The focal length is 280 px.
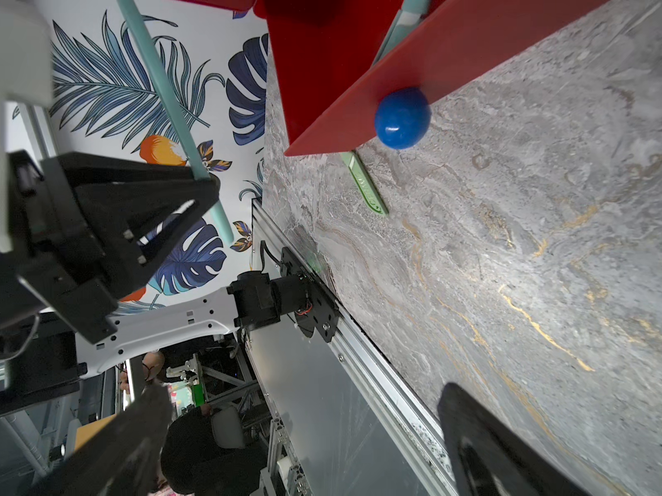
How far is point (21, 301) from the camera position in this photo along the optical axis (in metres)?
0.143

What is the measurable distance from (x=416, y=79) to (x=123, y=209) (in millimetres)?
169

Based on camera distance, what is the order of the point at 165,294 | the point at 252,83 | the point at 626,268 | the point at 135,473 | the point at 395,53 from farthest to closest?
the point at 165,294
the point at 252,83
the point at 626,268
the point at 395,53
the point at 135,473

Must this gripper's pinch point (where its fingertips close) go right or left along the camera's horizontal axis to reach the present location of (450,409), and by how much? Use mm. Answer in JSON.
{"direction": "right", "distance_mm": 47}

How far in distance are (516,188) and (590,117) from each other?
5.3 cm

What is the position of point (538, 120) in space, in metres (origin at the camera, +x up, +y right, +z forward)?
(0.082, 0.141, 0.202)

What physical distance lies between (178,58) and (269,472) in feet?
3.511

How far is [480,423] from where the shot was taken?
0.084m

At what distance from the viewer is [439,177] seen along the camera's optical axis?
0.269 m

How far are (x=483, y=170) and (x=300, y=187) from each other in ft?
1.028

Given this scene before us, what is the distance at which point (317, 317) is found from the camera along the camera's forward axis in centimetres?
48.9

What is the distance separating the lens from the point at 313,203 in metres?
0.462

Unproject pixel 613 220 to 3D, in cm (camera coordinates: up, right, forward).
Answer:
(1.5, 16.8, 18.2)

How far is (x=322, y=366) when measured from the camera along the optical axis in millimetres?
518

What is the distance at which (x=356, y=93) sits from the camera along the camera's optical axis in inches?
5.65

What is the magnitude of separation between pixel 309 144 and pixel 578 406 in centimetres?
25.6

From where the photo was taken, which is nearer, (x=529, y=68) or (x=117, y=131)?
(x=529, y=68)

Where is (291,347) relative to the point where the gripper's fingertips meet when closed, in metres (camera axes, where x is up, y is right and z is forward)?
(-0.164, -0.085, 0.539)

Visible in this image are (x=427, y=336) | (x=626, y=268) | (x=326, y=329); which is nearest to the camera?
(x=626, y=268)

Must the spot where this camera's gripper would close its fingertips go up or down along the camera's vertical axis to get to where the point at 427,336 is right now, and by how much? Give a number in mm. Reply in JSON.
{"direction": "down", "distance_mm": 40}

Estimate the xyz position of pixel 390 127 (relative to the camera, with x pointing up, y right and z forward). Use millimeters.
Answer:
(61, 32, 153)

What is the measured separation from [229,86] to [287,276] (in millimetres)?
389

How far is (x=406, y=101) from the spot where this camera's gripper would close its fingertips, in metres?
0.142

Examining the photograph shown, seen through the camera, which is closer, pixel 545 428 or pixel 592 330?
pixel 592 330

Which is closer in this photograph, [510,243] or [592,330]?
[592,330]

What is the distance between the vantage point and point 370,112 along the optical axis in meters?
0.172

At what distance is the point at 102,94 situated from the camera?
0.446m
